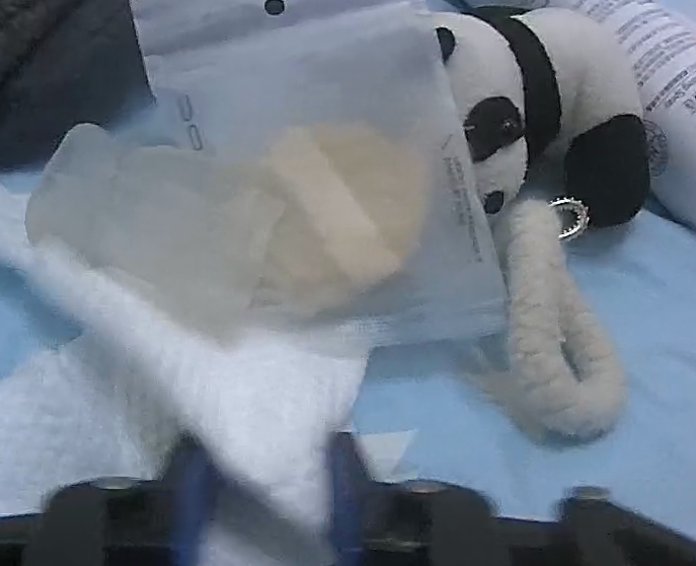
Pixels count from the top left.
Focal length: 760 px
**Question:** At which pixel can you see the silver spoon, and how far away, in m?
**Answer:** Not visible

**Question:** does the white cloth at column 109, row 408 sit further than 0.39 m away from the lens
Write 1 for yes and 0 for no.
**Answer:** 0

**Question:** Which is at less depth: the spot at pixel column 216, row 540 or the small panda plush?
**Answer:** The spot at pixel column 216, row 540

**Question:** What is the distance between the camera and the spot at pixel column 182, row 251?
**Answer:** 0.184 m

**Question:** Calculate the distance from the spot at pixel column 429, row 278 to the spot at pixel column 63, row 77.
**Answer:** 0.115 m

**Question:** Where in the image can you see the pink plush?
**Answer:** Pink plush not visible

